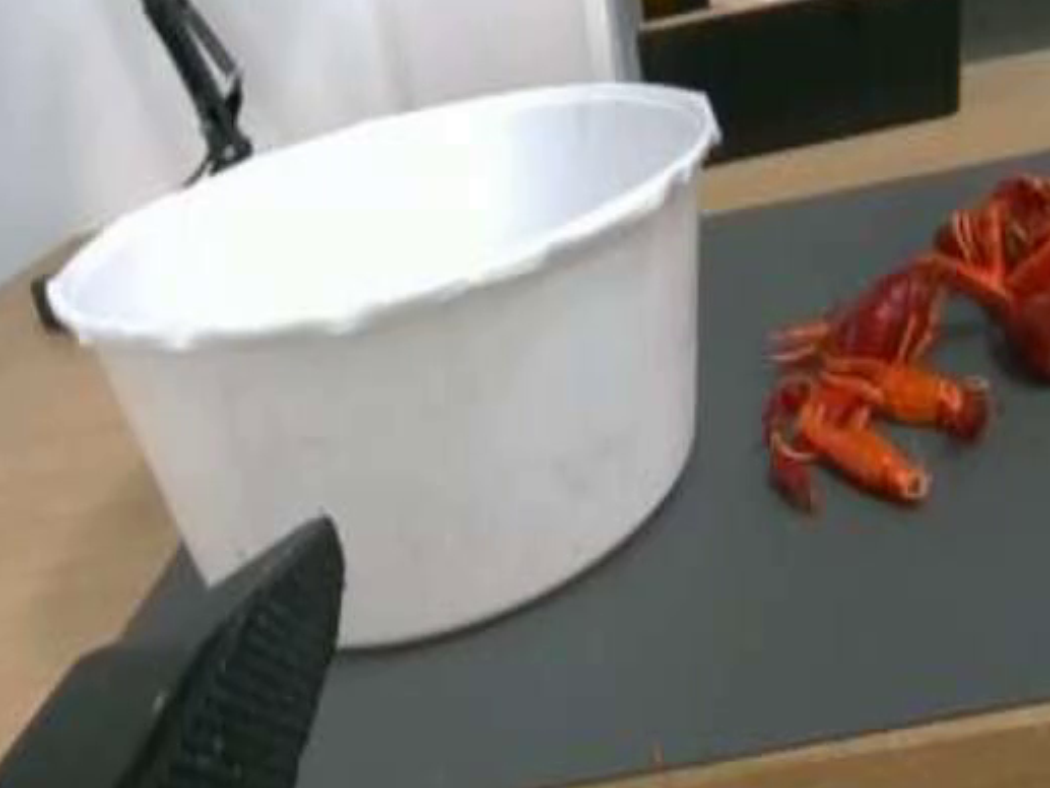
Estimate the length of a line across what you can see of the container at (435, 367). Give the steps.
True size: about 18.0 cm
Opposite edges: (147, 458), (696, 286)
Size in the image = sqrt((696 - 147)^2 + (458 - 286)^2) = 575 px
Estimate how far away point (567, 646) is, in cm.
31.2
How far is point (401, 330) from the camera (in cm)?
28.3
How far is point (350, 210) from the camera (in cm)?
46.9
